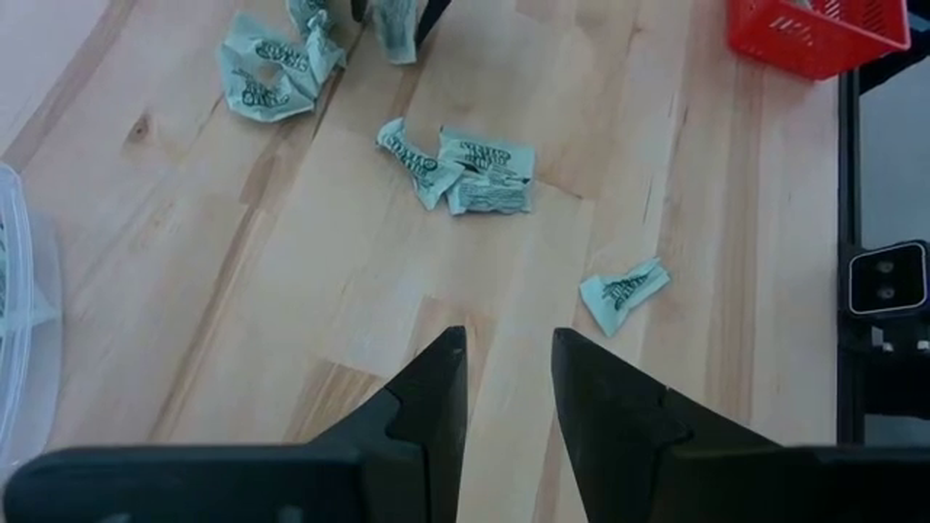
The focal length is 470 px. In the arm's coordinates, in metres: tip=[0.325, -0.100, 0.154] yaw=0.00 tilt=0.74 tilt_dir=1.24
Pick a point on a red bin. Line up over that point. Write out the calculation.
Red bin: pixel (815, 37)
Where the gripper would land: (409, 396)
Error right in the image ≈ 0.273 m
Error up in the image ≈ 0.248 m
Image right, in the arm's axes = (cos(yaw), sin(yaw)) = (cos(0.00), sin(0.00)) = (1.000, 0.000)
Image up, in the arm's axes = (-sin(yaw), cos(yaw)) = (0.000, 1.000)
Move = error right × image right + error up × image up = 0.273 × (1.000, 0.000) + 0.248 × (0.000, 1.000) = (0.273, 0.248) m
Goal = tip + move = (0.325, -0.100) + (0.273, 0.248) = (0.598, 0.148) m
Distance to move = √(0.273² + 0.248²) = 0.369 m
Lined up already (within 0.02 m)? 0.369 ≥ 0.02, so no
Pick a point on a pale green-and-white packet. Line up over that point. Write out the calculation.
Pale green-and-white packet: pixel (612, 292)
Where the gripper would land: (409, 396)
Error right in the image ≈ 0.117 m
Error up in the image ≈ 0.060 m
Image right, in the arm's axes = (cos(yaw), sin(yaw)) = (cos(0.00), sin(0.00)) = (1.000, 0.000)
Image up, in the arm's axes = (-sin(yaw), cos(yaw)) = (0.000, 1.000)
Move = error right × image right + error up × image up = 0.117 × (1.000, 0.000) + 0.060 × (0.000, 1.000) = (0.117, 0.060) m
Goal = tip + move = (0.325, -0.100) + (0.117, 0.060) = (0.442, -0.040) m
Distance to move = √(0.117² + 0.060²) = 0.131 m
Lined up already (within 0.02 m)? 0.131 ≥ 0.02, so no
